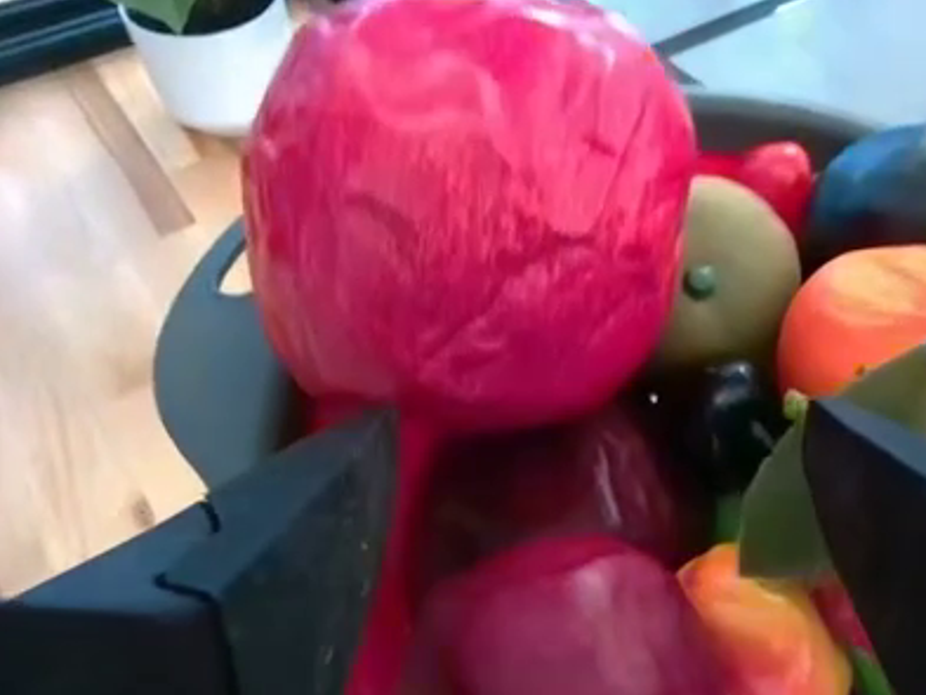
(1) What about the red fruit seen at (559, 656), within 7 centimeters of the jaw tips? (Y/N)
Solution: Y
